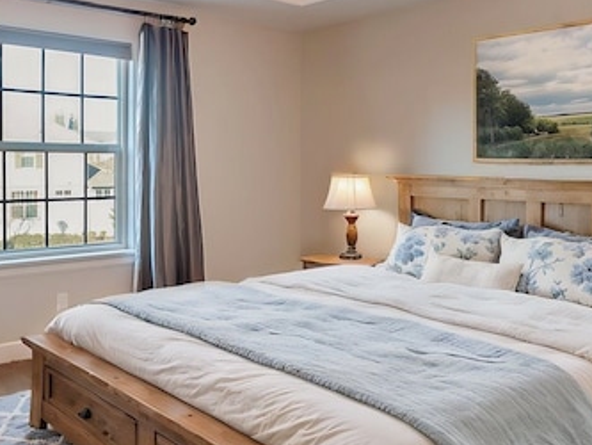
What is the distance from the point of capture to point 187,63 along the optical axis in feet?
15.2

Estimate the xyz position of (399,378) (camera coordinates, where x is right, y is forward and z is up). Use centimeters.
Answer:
(32, 206, -49)

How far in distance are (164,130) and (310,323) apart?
90.7 inches

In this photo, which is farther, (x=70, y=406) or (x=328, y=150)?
(x=328, y=150)

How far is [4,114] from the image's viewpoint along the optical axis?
4.05 meters

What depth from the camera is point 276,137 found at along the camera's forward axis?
5442 millimetres

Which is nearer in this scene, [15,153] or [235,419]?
[235,419]

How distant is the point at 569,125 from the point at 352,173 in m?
1.68

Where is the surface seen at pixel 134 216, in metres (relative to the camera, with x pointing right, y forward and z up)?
(-1.17, 4.56, 0.04)

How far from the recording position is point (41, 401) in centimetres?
293

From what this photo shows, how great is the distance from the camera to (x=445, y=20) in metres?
4.52

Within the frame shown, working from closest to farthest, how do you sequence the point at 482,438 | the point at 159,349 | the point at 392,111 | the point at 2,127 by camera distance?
1. the point at 482,438
2. the point at 159,349
3. the point at 2,127
4. the point at 392,111

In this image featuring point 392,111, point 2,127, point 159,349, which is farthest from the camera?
point 392,111

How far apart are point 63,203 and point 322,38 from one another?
2.52m

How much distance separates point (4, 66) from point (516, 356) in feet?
11.4

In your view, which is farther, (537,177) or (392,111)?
(392,111)

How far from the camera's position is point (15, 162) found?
4112 mm

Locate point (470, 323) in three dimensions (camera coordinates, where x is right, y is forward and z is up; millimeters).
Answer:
(723, 2779, -421)

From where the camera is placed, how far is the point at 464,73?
4435 millimetres

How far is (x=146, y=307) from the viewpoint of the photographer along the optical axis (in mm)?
2935

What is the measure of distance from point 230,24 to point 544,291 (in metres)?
3.10

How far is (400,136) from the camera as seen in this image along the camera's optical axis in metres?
4.84

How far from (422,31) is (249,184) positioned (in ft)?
5.75
